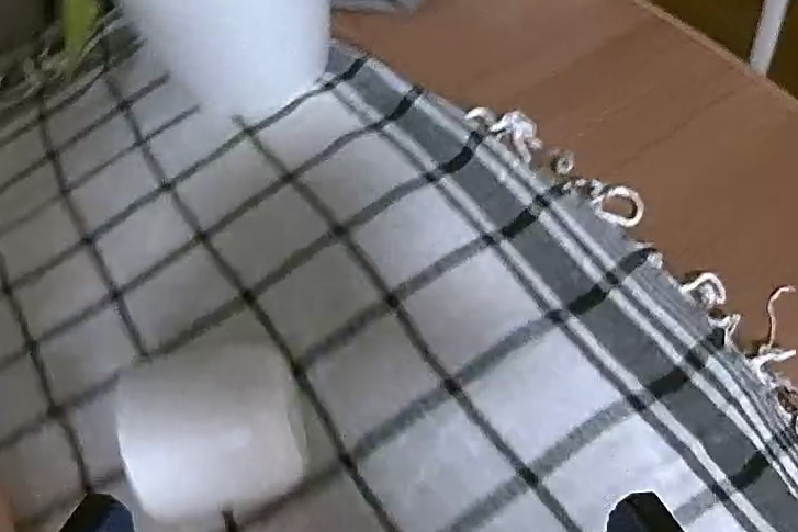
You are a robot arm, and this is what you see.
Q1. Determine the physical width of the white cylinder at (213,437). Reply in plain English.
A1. I'd put it at 2.8 inches.

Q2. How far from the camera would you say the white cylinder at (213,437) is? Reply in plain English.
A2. About 9.7 inches.

